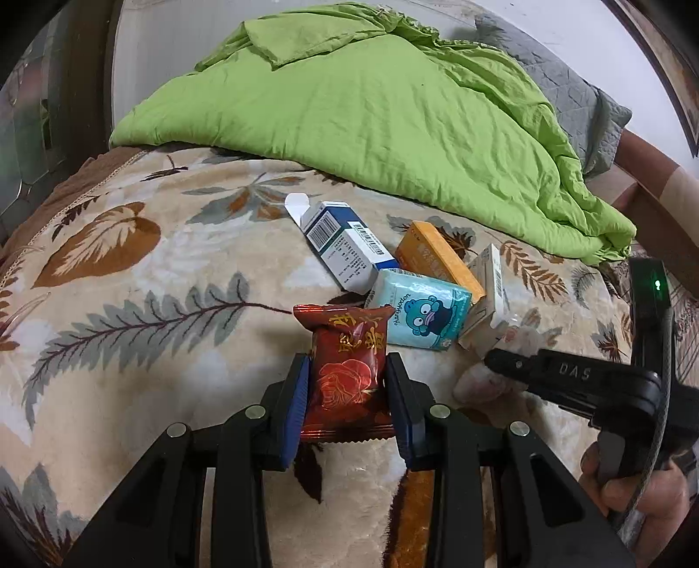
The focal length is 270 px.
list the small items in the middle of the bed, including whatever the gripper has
A dark red packet, a blue-and-white box, an orange box, a light blue cartoon pack, a pale box and a pinkish-white item.
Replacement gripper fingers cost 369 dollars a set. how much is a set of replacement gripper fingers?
369 dollars
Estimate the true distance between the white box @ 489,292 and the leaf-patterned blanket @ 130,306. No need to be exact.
Roughly 29 centimeters.
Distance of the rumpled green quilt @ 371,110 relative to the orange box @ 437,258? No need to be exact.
Roughly 30 centimeters.
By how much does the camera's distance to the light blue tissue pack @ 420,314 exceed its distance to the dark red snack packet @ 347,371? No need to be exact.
Roughly 8 centimeters.
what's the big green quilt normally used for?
It's used to keep someone warm in bed.
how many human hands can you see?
One hand is visible.
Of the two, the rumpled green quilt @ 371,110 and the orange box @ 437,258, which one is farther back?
The rumpled green quilt.
